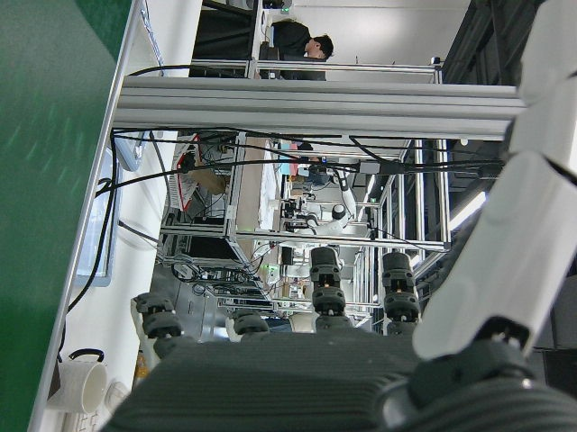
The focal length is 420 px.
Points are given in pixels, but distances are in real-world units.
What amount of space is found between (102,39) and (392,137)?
357 mm

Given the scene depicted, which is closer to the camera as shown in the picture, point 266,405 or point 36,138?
point 266,405

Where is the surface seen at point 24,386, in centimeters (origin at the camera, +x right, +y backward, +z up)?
(-17.0, -26.7, -10.8)

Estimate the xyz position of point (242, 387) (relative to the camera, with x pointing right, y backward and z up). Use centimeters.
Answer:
(-1.1, -9.5, -3.8)

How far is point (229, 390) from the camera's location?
0.308 feet

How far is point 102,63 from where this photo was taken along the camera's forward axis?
350mm

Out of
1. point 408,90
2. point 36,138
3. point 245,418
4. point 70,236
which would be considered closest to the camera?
point 245,418

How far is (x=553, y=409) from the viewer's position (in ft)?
0.272

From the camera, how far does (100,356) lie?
0.776 m

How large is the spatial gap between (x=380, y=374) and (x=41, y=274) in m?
0.257

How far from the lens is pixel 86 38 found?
322mm

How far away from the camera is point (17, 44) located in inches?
9.63

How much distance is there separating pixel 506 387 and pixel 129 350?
1.113m

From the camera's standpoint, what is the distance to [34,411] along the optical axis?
28.0cm

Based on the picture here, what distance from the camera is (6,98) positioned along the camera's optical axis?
0.780 ft

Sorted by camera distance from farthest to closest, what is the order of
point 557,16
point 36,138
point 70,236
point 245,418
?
point 70,236
point 36,138
point 557,16
point 245,418

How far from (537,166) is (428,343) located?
0.046 metres

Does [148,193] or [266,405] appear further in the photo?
[148,193]

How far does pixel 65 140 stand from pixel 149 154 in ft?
2.576

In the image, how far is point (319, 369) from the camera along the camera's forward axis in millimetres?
103

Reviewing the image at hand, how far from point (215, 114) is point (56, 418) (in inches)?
24.14

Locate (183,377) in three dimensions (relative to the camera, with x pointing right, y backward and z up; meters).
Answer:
(-0.025, -0.098, -0.037)
